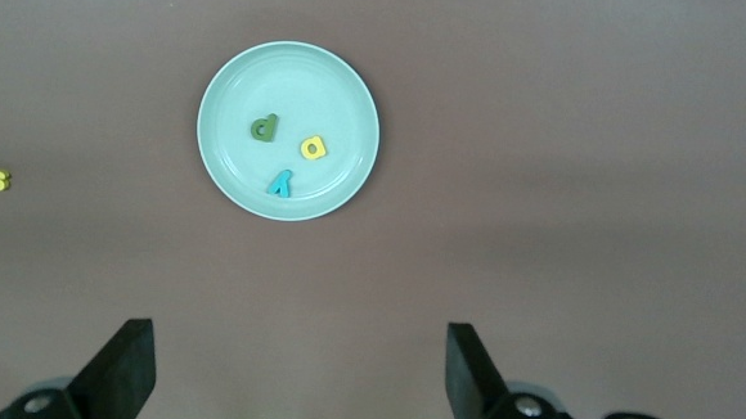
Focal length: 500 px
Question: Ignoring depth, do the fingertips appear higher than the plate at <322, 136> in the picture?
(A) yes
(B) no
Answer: B

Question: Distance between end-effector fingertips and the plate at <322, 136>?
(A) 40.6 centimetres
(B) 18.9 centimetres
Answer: A

